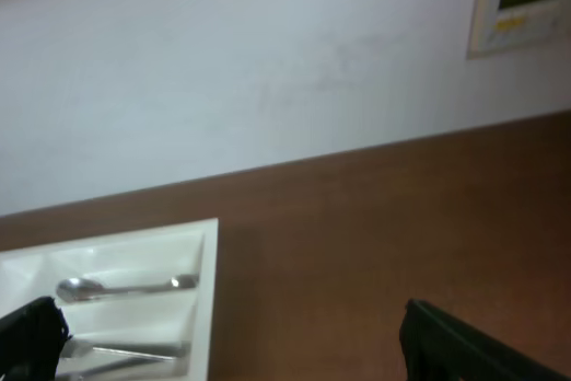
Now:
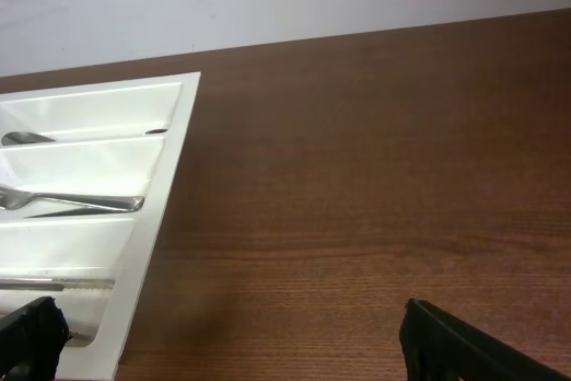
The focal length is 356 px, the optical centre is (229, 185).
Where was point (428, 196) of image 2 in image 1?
hidden
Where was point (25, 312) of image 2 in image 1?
on the gripper
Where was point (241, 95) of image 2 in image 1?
[255, 220]
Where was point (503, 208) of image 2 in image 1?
hidden
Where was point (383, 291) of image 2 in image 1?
out of view
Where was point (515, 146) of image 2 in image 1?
[497, 279]
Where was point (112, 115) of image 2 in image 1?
[148, 258]
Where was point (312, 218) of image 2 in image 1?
[331, 359]
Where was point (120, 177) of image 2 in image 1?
[163, 325]
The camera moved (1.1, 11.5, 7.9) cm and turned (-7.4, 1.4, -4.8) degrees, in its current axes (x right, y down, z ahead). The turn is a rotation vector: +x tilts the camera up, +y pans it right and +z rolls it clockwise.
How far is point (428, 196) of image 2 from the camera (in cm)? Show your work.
Match in image 1: hidden, so can't triangulate
Depth by eye ≈ 31.6 cm
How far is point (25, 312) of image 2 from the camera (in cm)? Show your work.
Match in image 1: it moves with the camera, so can't triangulate
Depth by eye ≈ 8.0 cm
